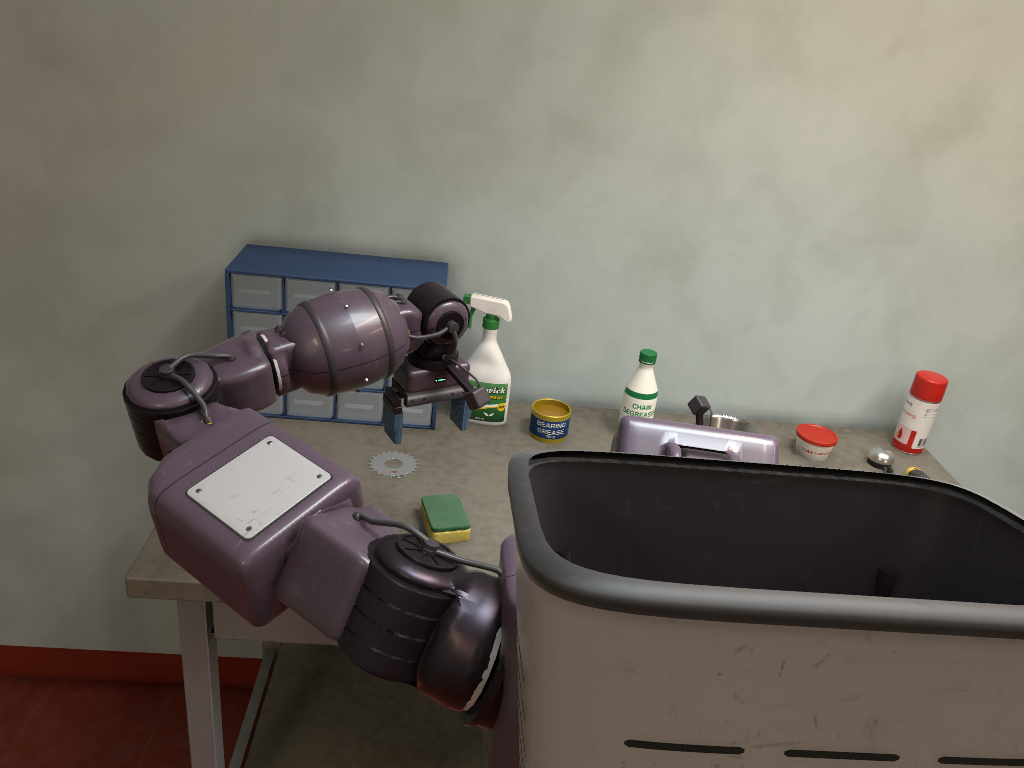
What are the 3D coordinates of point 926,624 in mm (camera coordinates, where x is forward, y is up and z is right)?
(391, -115, 198)

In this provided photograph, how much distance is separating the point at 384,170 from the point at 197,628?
2.881 feet

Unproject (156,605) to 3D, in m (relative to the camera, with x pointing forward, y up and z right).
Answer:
(2.009, -0.544, -0.873)

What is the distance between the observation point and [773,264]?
1.681 meters

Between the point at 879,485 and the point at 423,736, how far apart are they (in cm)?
142.2

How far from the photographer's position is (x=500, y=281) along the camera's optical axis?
1.674 m

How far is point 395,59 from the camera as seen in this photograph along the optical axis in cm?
148.0

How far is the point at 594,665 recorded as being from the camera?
403 millimetres

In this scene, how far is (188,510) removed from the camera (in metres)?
0.744

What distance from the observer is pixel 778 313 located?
1.730m

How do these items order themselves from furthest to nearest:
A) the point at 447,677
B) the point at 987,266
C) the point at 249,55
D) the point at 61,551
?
the point at 61,551 > the point at 987,266 > the point at 249,55 > the point at 447,677

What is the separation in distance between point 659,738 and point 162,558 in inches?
39.10

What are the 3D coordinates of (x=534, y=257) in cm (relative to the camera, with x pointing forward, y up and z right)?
(165.5, 25.6, 4.6)

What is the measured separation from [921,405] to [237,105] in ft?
4.893

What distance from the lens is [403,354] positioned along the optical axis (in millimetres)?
1031

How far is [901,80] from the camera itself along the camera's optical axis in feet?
5.021

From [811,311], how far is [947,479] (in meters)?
0.441

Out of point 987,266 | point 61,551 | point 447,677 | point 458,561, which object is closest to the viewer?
point 447,677

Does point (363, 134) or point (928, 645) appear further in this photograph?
point (363, 134)

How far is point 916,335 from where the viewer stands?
1.765 metres

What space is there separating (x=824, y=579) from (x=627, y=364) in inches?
45.82

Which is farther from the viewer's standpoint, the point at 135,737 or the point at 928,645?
the point at 135,737

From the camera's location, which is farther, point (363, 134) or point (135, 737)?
point (135, 737)
